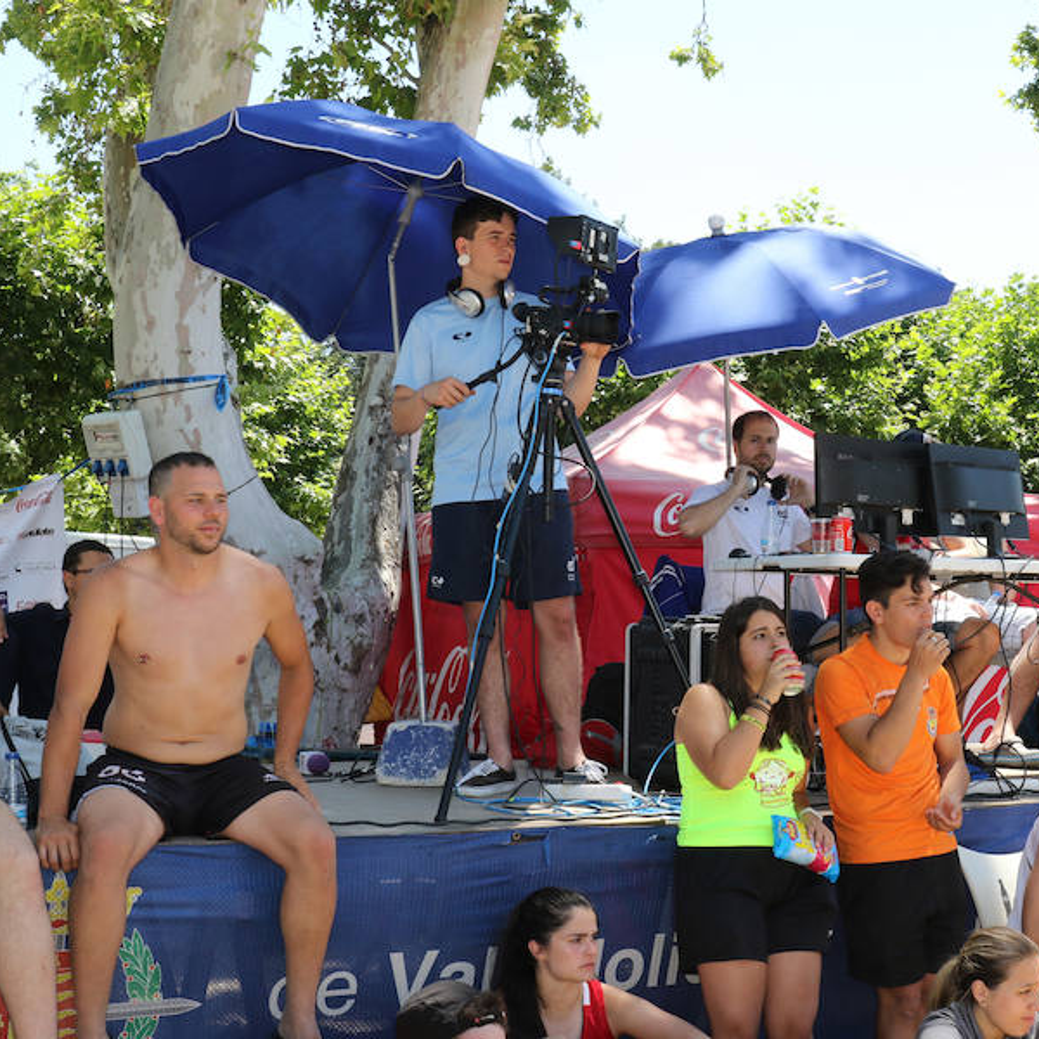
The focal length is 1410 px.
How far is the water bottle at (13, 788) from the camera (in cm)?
473.8
